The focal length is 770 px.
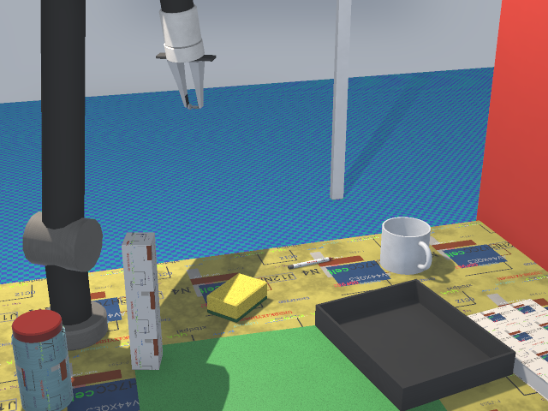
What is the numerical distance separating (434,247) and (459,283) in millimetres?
149

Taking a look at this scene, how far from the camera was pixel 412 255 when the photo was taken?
142.6cm

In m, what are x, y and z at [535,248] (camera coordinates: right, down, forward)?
(0.506, 0.084, 1.481)

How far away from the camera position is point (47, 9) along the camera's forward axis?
1.084 meters

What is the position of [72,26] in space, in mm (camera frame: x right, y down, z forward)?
(-287, -256, 1091)

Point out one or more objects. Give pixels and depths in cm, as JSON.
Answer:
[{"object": "tray", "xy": [413, 343], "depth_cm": 122.0}, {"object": "box", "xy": [142, 300], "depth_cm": 111.1}, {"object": "pen", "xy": [309, 263], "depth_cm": 147.1}, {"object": "jar", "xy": [42, 360], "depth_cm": 102.2}]

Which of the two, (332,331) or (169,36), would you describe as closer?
(332,331)

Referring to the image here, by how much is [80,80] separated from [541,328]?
0.810m

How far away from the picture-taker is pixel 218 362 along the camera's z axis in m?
1.177

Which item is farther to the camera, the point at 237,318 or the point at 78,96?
the point at 237,318

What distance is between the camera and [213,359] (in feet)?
3.890

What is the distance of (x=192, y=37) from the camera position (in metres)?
1.496

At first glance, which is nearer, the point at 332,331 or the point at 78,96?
the point at 78,96

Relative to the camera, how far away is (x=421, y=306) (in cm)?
132.4

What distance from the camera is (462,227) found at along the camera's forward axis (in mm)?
1636

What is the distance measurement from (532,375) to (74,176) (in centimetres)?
73.6

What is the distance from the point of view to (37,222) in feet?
3.828

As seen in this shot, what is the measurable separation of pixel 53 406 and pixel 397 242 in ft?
2.229
